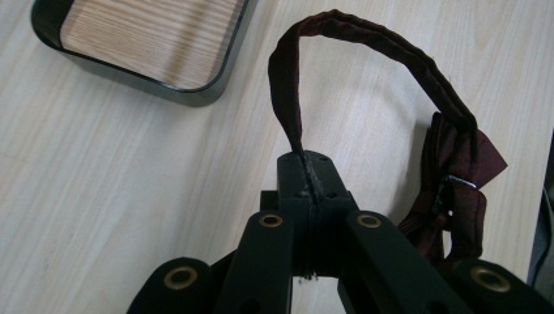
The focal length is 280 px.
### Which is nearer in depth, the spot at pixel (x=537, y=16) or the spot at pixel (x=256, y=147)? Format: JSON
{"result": "spot at pixel (x=256, y=147)"}

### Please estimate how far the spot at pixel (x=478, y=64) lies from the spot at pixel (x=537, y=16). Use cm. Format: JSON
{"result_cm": 6.6}

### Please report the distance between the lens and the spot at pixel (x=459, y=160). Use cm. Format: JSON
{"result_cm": 17.0}

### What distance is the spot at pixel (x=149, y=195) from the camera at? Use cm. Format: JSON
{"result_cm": 16.6}

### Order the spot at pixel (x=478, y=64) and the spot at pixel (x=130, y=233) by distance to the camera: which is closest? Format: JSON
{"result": "spot at pixel (x=130, y=233)"}

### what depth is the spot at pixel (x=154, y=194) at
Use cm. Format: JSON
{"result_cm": 16.6}

